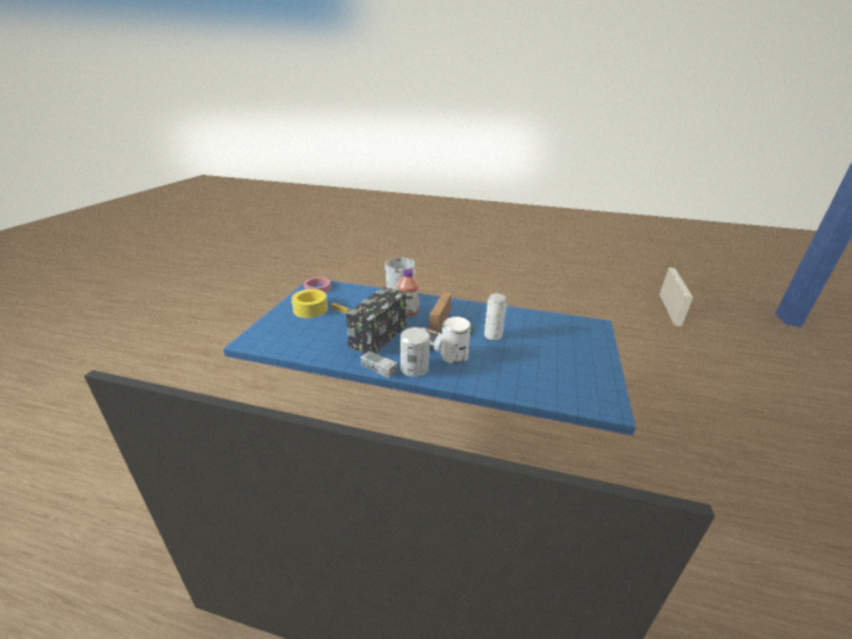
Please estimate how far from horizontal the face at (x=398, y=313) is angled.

roughly 90°

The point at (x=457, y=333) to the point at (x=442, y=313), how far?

roughly 201 mm

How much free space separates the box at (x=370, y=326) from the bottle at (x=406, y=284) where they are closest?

roughly 47 mm

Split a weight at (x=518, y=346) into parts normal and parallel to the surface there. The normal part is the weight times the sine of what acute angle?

roughly 90°

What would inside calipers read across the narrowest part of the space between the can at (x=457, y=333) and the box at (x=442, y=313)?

roughly 82 mm

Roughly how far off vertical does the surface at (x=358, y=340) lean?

roughly 0°

